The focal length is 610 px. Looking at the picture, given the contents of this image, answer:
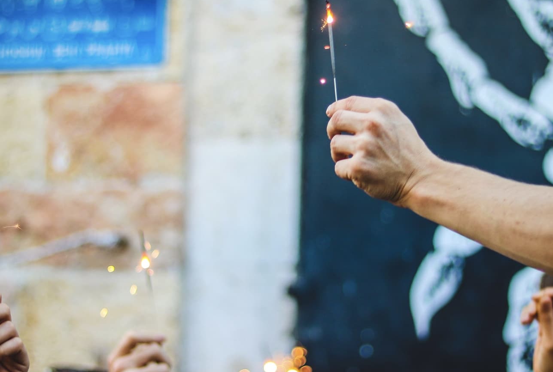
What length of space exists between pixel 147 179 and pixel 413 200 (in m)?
1.93

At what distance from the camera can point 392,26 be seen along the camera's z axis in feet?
9.24

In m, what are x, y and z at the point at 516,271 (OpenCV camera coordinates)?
(1.05, 0.38, 2.65)

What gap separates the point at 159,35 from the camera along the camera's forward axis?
9.64 ft

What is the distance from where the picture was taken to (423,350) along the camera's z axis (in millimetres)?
2694

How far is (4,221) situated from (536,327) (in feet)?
8.27

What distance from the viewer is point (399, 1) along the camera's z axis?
9.28 feet

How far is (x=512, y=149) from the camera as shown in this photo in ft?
8.88

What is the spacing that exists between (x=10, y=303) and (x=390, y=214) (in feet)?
6.13

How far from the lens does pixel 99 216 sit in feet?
9.48

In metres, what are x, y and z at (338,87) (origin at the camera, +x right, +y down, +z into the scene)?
(0.26, -0.42, 2.61)

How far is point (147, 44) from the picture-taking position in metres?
2.94

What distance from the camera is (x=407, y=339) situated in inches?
107

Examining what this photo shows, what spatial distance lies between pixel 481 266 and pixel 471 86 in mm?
808

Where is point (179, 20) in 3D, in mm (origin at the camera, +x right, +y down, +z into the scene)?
(-464, -784, 2930)

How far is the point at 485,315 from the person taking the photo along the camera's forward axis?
2667 mm

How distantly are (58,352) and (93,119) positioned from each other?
1.12 meters

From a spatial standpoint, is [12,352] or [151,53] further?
[151,53]

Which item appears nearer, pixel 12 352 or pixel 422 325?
pixel 12 352

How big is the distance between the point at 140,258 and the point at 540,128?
1909 mm
